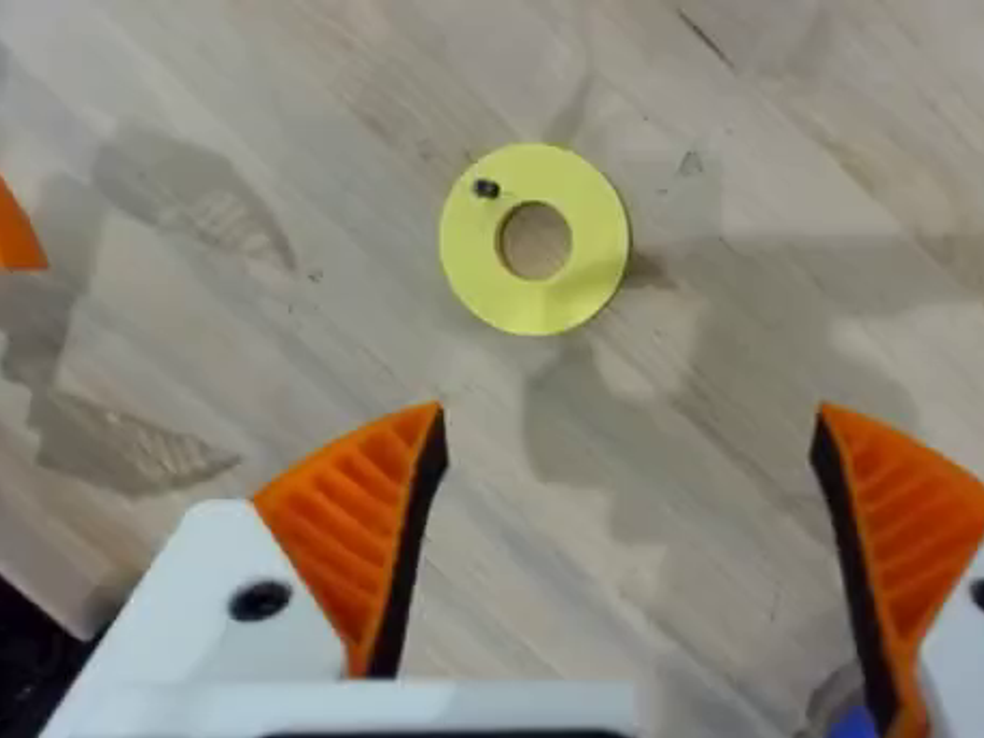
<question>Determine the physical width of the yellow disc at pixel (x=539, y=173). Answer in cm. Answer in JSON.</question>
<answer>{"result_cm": 8.7}</answer>
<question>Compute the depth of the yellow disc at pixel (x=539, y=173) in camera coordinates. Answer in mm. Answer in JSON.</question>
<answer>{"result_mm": 360}</answer>
